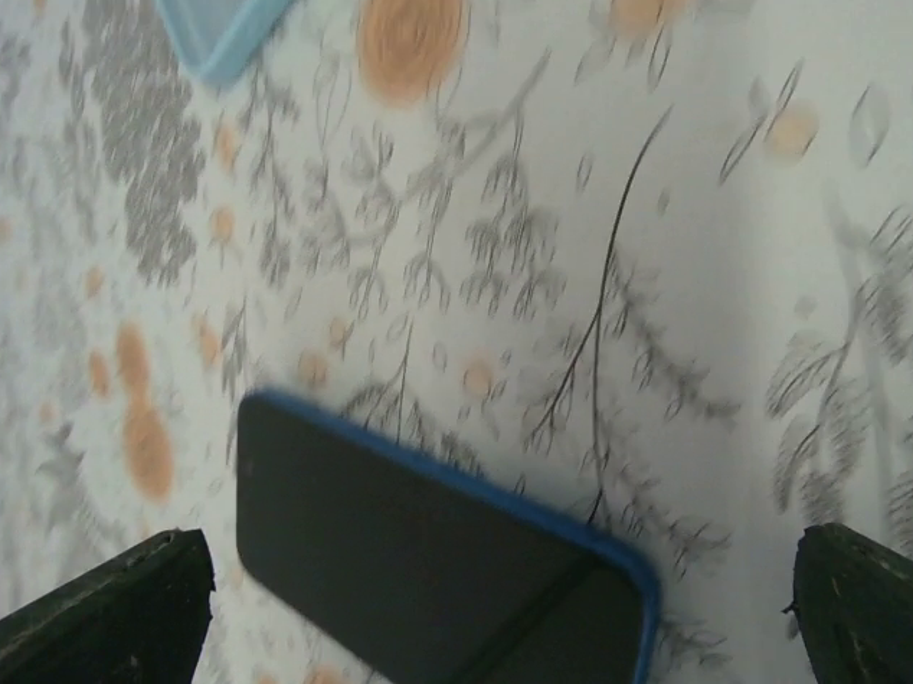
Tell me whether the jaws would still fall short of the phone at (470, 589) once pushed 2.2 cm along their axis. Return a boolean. true
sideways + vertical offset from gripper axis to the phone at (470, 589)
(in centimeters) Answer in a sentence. Adjust 0.7 cm to the left and 5.3 cm down.
